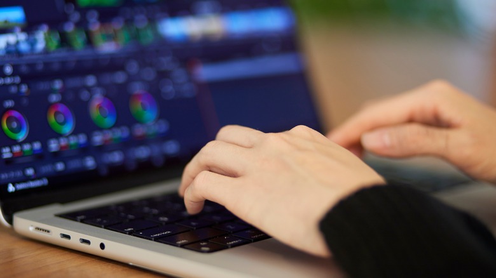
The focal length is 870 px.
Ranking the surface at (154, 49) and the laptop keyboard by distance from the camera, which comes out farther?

the surface at (154, 49)

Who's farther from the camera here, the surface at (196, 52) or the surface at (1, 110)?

the surface at (196, 52)

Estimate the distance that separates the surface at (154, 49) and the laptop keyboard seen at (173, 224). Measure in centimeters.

21.2 cm

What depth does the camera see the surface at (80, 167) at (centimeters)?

65.8 cm

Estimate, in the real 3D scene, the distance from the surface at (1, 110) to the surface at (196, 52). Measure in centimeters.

20.1 cm

